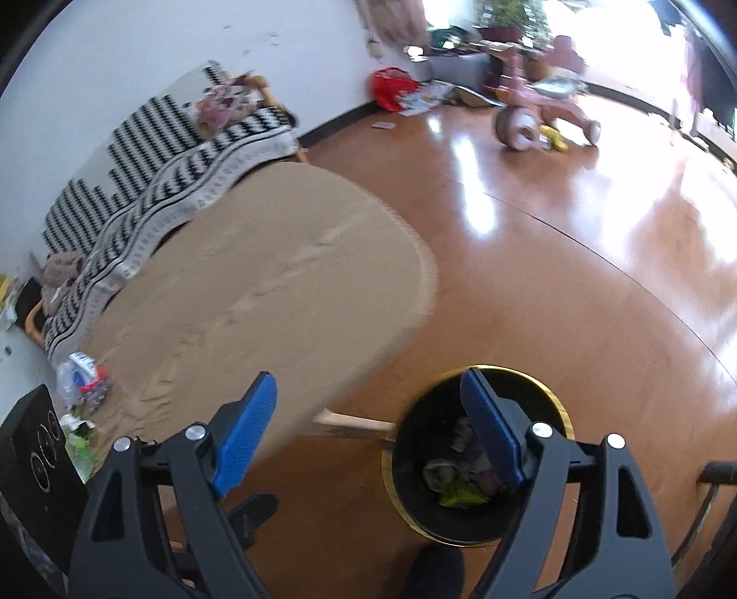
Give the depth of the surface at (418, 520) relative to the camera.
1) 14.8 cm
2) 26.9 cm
2)

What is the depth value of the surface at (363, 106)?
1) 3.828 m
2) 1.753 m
2)

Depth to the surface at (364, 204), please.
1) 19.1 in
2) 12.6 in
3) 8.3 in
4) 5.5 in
2)

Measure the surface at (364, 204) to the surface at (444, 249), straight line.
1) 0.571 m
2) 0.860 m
1)

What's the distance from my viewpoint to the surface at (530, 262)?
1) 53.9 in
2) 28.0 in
2)

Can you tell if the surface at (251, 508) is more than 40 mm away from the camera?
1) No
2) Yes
2)

